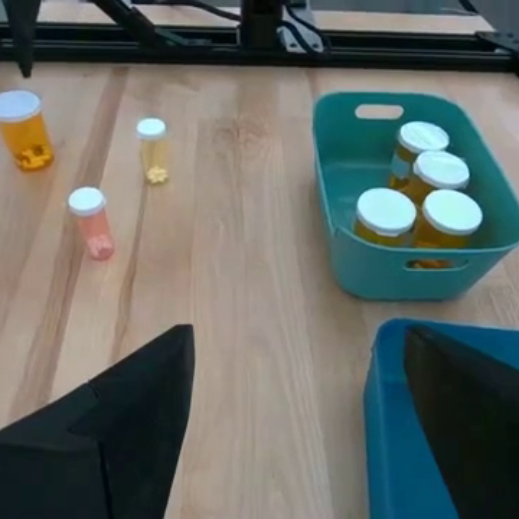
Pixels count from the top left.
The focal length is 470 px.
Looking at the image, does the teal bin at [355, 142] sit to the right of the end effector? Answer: yes
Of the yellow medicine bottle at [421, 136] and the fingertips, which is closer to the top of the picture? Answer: the yellow medicine bottle at [421, 136]
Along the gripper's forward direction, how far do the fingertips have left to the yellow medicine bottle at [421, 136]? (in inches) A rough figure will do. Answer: 13 in
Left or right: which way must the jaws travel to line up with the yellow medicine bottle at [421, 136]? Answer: right
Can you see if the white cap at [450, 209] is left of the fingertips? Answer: no
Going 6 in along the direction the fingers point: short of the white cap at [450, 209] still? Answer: yes
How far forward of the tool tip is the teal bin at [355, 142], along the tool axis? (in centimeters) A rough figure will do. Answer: 40 cm
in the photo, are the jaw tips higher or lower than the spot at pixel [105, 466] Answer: higher
